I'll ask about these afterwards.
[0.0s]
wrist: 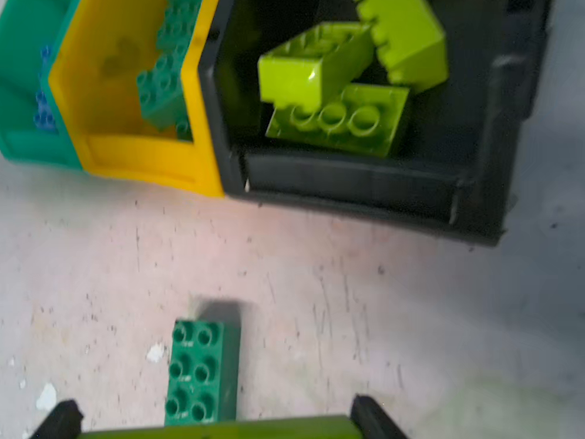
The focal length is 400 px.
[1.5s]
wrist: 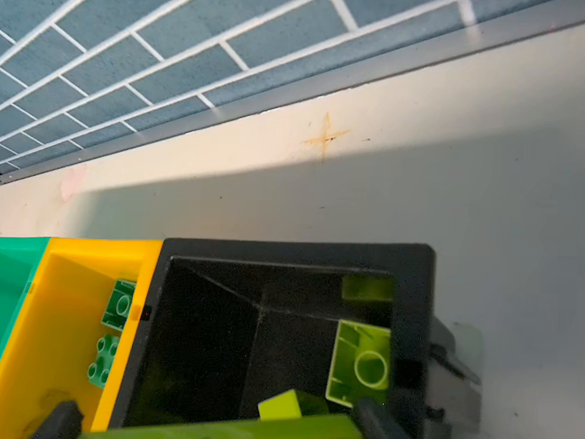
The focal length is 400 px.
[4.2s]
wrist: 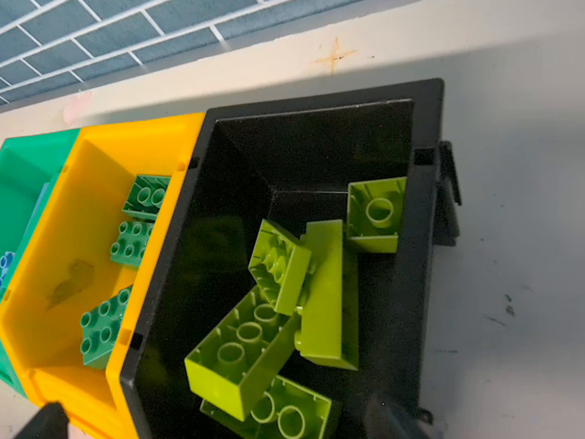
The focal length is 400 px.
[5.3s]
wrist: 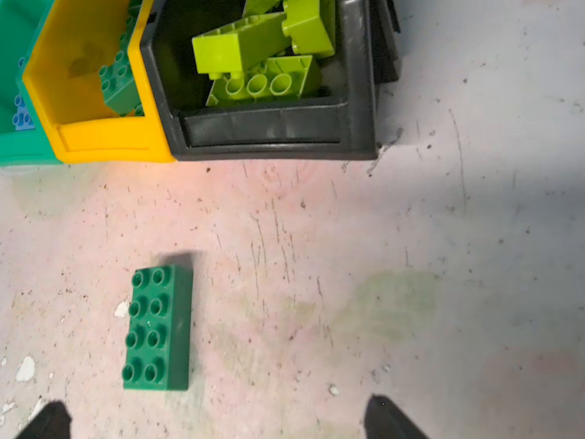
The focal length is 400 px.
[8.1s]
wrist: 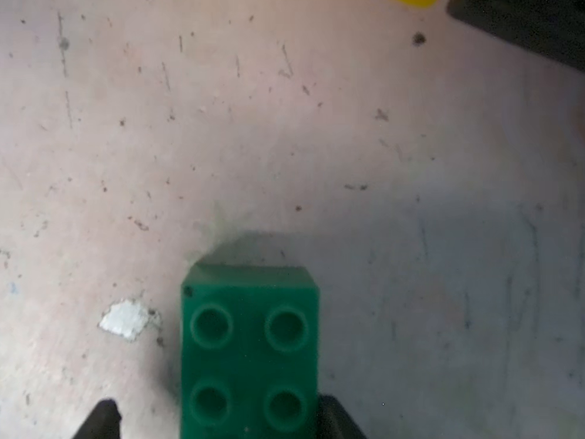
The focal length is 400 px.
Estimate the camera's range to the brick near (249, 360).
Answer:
0.092 m
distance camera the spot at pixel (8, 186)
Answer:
0.099 m
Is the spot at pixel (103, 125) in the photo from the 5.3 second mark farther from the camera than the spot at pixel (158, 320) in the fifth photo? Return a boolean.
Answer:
true
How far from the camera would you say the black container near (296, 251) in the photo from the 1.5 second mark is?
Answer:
0.151 m
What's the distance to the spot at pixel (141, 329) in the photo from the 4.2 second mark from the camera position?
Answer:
0.179 m
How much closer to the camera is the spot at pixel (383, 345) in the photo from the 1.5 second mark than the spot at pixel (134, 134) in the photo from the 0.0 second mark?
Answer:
0.102 m
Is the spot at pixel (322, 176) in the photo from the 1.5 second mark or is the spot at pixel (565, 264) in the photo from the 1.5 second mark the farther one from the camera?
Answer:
the spot at pixel (322, 176) in the photo from the 1.5 second mark
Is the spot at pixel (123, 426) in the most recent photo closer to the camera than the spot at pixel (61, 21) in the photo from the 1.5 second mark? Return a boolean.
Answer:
true
